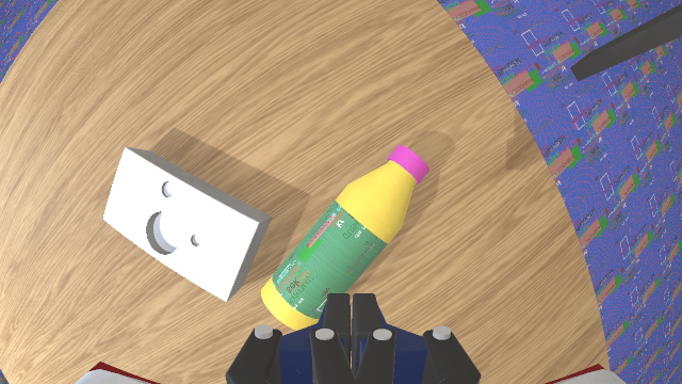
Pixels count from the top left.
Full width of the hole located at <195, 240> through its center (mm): 9mm
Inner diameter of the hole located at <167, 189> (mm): 13mm
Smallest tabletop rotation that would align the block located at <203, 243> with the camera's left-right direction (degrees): 26 degrees
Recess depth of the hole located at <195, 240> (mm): 3mm
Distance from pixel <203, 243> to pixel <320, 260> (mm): 90mm
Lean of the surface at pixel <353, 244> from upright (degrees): 85 degrees
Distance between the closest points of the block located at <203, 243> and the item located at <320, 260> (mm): 19mm
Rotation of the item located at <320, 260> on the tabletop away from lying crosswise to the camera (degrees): 50 degrees
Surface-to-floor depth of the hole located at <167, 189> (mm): 4mm
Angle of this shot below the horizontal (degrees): 89 degrees
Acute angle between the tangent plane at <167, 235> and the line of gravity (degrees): 90 degrees
